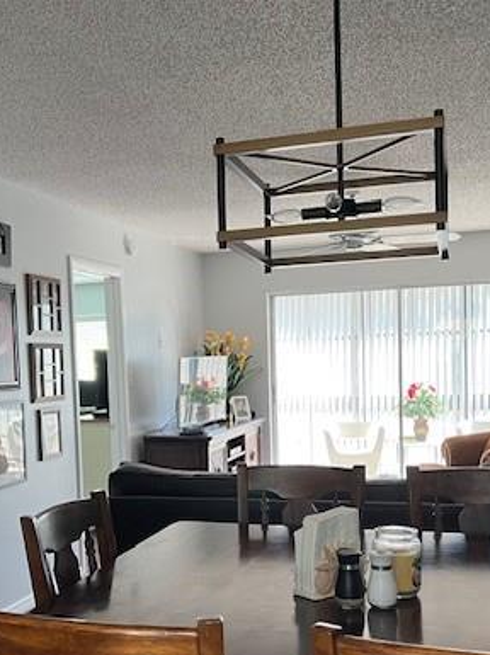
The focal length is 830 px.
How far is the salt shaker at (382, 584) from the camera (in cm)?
180.7
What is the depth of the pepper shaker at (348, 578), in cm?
184.9
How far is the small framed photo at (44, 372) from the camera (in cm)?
484.4
